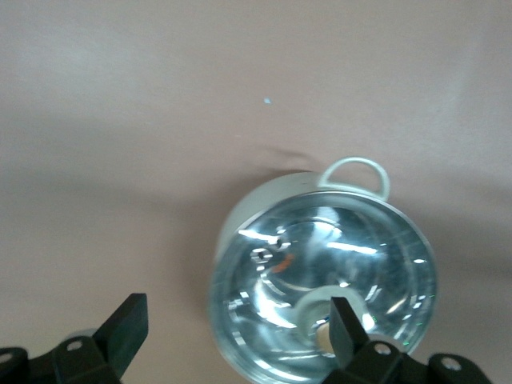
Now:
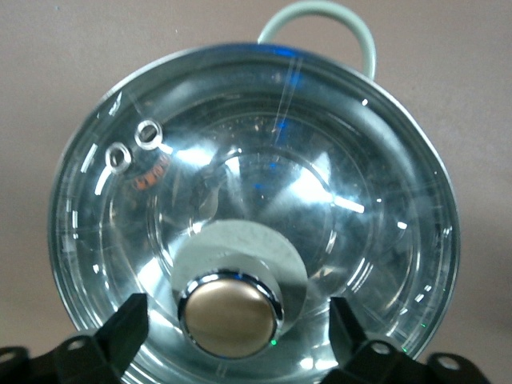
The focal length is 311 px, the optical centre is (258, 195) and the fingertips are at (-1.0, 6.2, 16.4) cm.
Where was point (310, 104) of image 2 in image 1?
[348, 207]
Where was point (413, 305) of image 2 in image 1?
[412, 311]
